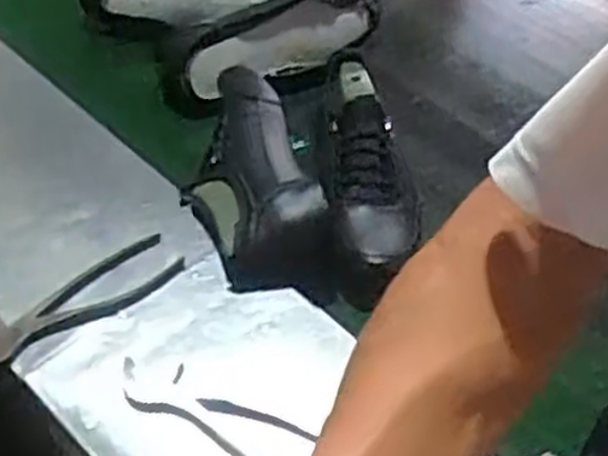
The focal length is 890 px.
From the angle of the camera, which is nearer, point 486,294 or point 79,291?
point 486,294

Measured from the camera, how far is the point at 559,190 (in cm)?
35.8

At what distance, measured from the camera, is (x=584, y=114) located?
1.131 ft

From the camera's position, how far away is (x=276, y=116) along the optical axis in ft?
2.856

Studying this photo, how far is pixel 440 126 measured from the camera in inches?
40.35

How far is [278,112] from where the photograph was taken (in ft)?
2.861

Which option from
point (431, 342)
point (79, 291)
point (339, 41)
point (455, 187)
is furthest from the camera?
point (339, 41)

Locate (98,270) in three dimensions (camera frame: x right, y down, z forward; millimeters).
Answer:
(-181, 37, 806)

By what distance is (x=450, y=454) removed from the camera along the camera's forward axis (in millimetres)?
390

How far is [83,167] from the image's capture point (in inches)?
36.21

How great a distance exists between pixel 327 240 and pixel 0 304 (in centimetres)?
28.3

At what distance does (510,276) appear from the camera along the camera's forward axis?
398mm

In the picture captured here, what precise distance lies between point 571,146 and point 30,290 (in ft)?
1.837

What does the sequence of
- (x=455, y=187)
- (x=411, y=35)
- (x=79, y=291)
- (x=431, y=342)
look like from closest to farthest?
(x=431, y=342) → (x=79, y=291) → (x=455, y=187) → (x=411, y=35)

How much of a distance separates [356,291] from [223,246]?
0.420ft

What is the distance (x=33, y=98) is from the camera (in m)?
0.969

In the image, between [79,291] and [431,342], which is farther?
[79,291]

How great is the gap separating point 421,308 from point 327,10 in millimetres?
692

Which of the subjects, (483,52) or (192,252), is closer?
(192,252)

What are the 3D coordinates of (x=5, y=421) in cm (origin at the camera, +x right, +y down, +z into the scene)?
(-41.0, 26.6, 127.8)

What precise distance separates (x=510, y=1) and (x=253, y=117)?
54.5cm

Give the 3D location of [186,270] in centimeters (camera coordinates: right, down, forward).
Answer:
(-10.5, 3.8, 81.6)

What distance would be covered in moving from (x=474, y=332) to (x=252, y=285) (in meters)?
0.432
